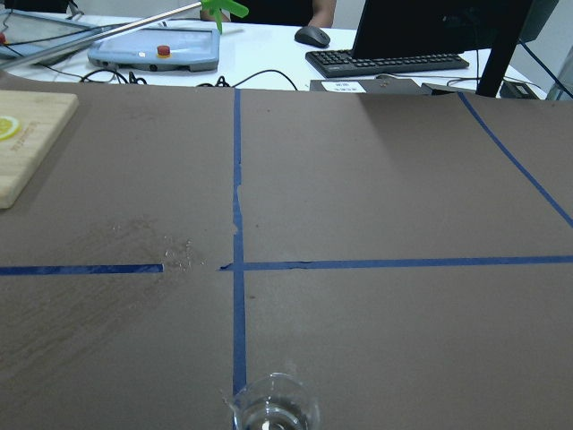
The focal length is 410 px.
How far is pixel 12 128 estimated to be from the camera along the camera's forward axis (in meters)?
0.51

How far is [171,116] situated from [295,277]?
1.128ft

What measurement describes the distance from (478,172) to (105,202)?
1.564 feet

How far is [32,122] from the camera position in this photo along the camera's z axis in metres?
0.53

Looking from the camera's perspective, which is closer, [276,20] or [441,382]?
[441,382]

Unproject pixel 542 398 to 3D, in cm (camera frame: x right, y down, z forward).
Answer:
(20.0, 14.5, 32.4)

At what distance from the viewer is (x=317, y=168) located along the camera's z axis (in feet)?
1.77

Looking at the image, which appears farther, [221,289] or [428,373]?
[221,289]

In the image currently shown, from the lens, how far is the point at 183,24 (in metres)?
1.14

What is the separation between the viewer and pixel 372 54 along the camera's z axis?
2.481 feet

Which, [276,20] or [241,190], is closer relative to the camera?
[241,190]

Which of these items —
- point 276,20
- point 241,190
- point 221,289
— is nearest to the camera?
point 221,289

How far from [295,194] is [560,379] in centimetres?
30.9

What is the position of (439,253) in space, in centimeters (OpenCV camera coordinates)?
(16.0, 4.3, 43.8)

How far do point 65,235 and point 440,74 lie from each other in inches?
39.44

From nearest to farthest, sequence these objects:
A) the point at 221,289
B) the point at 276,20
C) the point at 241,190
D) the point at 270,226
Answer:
the point at 221,289
the point at 270,226
the point at 241,190
the point at 276,20

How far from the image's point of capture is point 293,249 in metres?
0.42

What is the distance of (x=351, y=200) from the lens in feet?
1.63

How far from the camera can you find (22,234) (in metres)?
0.41

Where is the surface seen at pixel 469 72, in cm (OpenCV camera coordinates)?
(49.4, -38.4, 112.2)

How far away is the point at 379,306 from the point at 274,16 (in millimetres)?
1410

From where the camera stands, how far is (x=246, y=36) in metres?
1.19

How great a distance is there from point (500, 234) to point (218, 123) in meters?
0.40
